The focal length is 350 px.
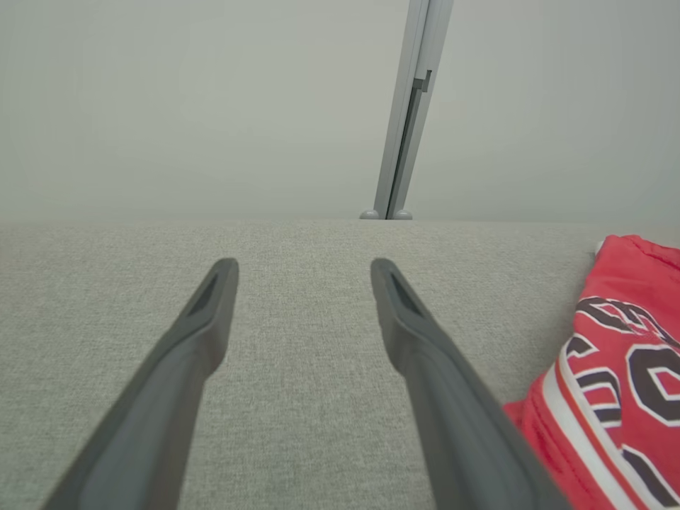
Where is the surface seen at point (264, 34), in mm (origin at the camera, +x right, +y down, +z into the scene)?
(-115, -338, 509)

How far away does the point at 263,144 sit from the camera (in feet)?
1.97

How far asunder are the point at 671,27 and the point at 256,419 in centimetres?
87.1

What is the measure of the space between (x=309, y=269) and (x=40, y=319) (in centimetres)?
19.5

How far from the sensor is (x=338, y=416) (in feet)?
0.60

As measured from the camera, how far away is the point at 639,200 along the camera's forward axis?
2.538ft

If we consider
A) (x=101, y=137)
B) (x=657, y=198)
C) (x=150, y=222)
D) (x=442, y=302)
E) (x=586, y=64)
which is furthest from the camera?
(x=657, y=198)

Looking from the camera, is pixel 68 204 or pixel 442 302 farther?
pixel 68 204

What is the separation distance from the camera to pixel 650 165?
0.73m

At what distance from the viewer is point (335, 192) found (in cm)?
67.0

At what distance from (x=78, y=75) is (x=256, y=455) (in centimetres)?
62.7

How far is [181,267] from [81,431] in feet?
0.47

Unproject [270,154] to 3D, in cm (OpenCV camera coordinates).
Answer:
(-12.4, -18.0, 61.2)

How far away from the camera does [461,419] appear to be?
63 millimetres

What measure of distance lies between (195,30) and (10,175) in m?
0.43

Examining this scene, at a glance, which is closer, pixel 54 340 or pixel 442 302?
pixel 54 340

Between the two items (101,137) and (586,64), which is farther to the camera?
(586,64)

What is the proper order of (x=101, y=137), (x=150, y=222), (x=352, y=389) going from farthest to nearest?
1. (x=101, y=137)
2. (x=150, y=222)
3. (x=352, y=389)

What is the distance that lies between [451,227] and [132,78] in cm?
53.0

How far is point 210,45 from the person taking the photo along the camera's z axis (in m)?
0.51

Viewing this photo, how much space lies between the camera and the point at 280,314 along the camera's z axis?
0.793 feet

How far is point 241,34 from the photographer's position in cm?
50.5

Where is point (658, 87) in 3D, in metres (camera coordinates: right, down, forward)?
(0.583, -0.307, 0.638)
